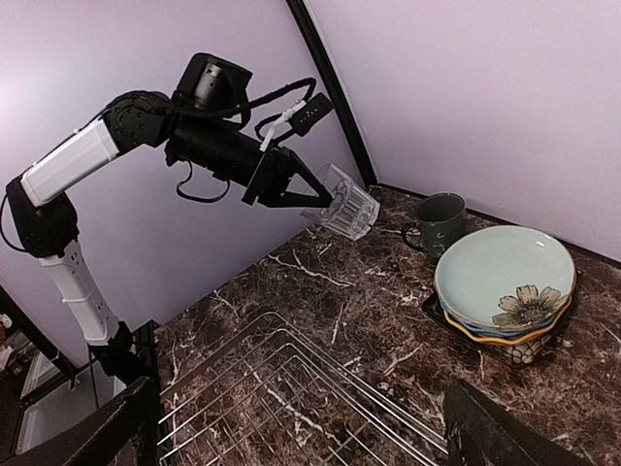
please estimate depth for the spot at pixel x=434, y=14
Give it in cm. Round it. 45 centimetres
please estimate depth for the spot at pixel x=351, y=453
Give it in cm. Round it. 34 centimetres
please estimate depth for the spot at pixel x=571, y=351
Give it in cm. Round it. 31 centimetres
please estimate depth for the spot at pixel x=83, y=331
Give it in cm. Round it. 50 centimetres
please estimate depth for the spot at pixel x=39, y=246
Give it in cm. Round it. 38 centimetres
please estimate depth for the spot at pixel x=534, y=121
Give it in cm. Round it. 41 centimetres
